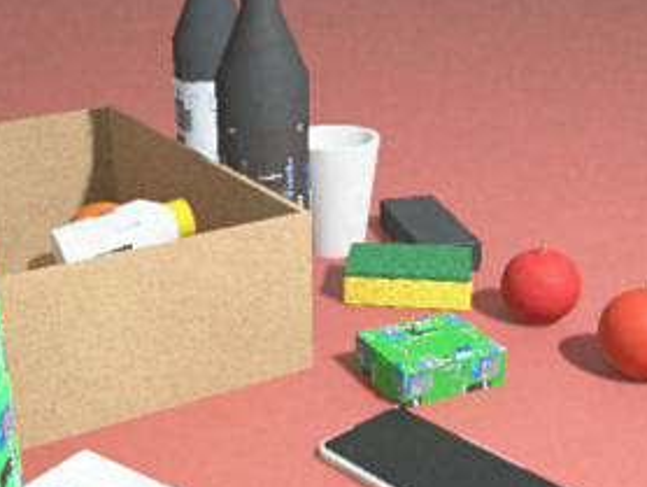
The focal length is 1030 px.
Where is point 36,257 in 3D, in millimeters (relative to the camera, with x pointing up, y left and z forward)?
(-13, 271, 949)

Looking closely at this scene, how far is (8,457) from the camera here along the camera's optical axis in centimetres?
57.7

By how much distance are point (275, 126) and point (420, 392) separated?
238 mm

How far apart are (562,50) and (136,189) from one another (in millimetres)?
1065

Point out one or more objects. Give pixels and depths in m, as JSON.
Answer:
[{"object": "sponge", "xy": [408, 276], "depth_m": 0.840}, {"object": "box", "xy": [429, 360], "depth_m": 0.707}]

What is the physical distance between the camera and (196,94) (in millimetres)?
968

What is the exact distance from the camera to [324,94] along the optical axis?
5.112 feet

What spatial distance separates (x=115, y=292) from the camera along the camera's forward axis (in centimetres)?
64.9

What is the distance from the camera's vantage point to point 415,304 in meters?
0.85

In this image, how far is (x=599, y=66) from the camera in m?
1.70

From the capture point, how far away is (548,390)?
2.387ft

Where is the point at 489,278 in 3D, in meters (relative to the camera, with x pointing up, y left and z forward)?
(-0.030, -0.143, 0.909)

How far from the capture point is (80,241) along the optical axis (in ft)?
2.34
